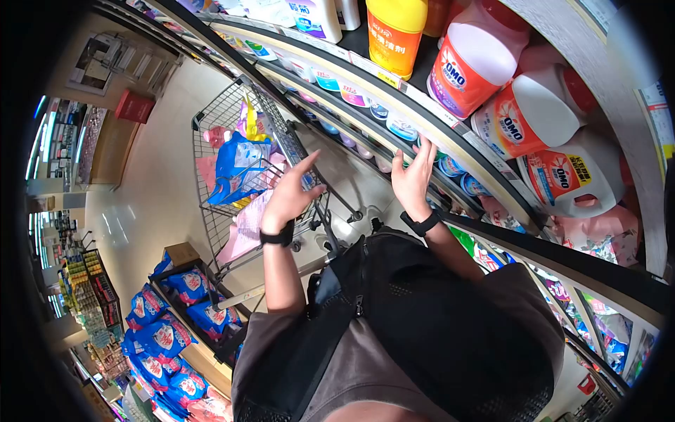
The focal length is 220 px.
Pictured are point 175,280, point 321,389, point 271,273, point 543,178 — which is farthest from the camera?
point 175,280

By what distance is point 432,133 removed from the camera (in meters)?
0.32

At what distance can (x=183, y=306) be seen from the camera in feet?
3.78

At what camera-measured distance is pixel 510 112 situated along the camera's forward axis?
18.9cm

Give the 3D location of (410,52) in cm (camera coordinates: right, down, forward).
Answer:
(7.9, -21.5, 23.7)

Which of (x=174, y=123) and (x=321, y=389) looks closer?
(x=321, y=389)

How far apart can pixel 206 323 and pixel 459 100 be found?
6.246 feet

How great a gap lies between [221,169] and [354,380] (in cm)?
68.6

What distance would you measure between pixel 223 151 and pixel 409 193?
576 mm

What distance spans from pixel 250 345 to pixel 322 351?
0.15m

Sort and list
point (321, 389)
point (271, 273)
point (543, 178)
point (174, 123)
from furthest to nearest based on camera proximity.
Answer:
point (174, 123) > point (271, 273) > point (543, 178) > point (321, 389)

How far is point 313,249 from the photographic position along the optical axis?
1466 mm

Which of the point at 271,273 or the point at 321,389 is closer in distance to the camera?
the point at 321,389

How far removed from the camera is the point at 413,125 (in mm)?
329

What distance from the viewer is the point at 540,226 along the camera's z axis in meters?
0.30

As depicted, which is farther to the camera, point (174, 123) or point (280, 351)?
point (174, 123)

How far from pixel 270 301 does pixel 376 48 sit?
48.7cm

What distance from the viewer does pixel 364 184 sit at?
1494mm

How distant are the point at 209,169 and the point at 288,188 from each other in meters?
0.68

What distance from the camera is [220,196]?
2.098 ft

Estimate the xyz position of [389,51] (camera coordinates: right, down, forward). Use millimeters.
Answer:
(51, -216, 241)

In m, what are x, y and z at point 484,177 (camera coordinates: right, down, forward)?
(0.218, -0.049, 0.310)

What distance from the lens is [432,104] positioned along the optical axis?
293mm
